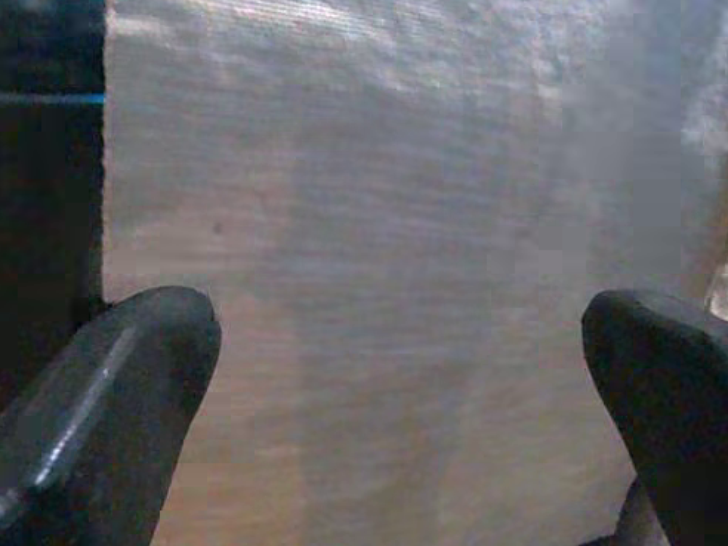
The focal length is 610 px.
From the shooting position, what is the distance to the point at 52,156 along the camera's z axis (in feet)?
0.515

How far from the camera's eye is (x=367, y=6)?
173 mm

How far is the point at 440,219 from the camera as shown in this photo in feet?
0.712

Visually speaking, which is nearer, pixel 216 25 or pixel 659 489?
pixel 659 489

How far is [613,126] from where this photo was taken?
0.241 metres

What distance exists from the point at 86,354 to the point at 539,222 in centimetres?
20.3

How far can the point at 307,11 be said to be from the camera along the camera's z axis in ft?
0.544

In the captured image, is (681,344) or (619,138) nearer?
(681,344)

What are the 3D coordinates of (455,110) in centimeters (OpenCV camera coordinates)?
(3.1, -5.5, 20.1)

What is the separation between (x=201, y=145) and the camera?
0.551 ft

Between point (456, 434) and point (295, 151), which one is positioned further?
point (456, 434)

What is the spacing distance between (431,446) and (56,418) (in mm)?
229

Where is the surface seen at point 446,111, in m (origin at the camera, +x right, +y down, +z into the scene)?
(0.028, -0.054, 0.199)

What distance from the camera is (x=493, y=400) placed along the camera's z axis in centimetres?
27.9

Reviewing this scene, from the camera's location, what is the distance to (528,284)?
10.05 inches

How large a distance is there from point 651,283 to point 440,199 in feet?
0.495

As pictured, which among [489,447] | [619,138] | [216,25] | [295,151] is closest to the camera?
[216,25]

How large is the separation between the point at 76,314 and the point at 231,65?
8.7 cm

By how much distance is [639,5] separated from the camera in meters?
0.224

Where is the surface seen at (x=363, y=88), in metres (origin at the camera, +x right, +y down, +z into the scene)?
(0.000, -0.057, 0.182)

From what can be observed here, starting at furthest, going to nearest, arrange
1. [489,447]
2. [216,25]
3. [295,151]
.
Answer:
1. [489,447]
2. [295,151]
3. [216,25]

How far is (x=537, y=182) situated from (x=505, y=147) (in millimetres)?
24

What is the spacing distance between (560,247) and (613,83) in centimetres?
6.9
